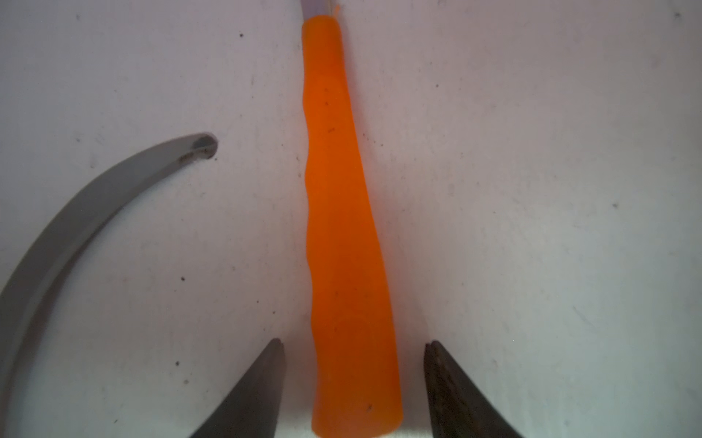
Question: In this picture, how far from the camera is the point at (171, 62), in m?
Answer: 0.106 m.

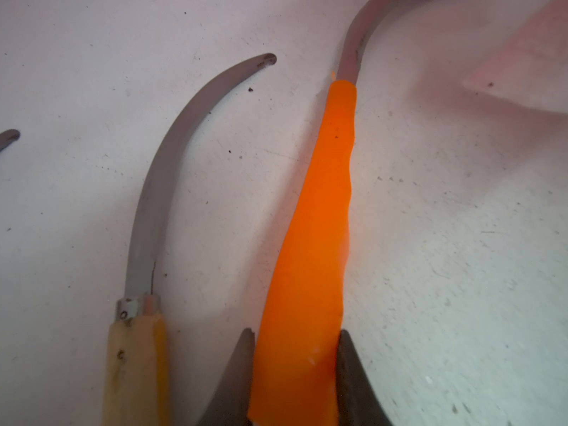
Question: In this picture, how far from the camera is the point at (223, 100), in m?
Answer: 0.155 m.

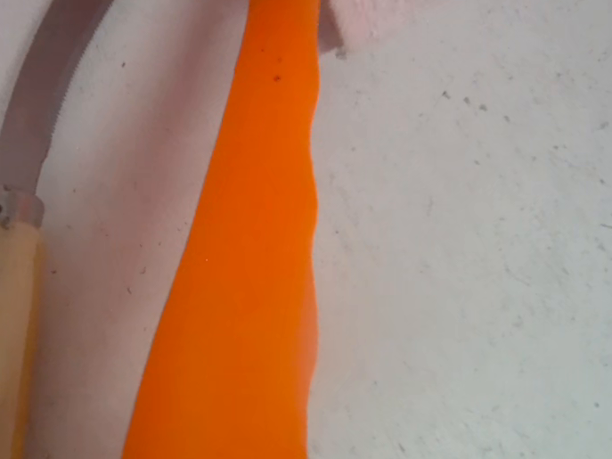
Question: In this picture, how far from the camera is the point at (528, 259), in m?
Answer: 0.180 m.

